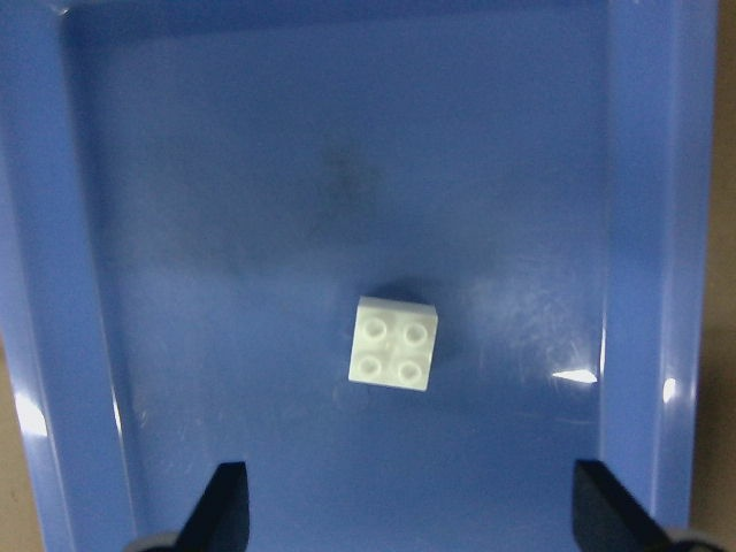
[request] depth from camera for point [613, 171]
Report lengths in cm. Reply in plain English.
[reply] Measured from the camera, point [613, 171] is 24.0 centimetres away.
[request] Guess how far point [390, 86] is from the lens. Report lengths in cm. Reply in plain English.
[reply] Seen from the camera, point [390, 86] lies at a depth of 25.4 centimetres.
[request] How far away does point [625, 158] sit from the point where this was shot (cm)? Reply in plain English.
[reply] Seen from the camera, point [625, 158] lies at a depth of 23.6 centimetres.
[request] So how far away from us is point [385, 398] in this picture (cm)? Reply in plain English.
[reply] Point [385, 398] sits 28.2 centimetres from the camera.
[request] Give me the direct distance from point [612, 437] to point [189, 365]. Report lengths in cm. Reply in plain English.
[reply] Going straight from point [612, 437] to point [189, 365] covers 21.7 centimetres.
[request] Compare the depth of point [592, 175] and point [189, 365]; which is closer to the camera? Reply in plain English.
[reply] In this photo, of point [592, 175] and point [189, 365], the one closer to the camera is point [592, 175].
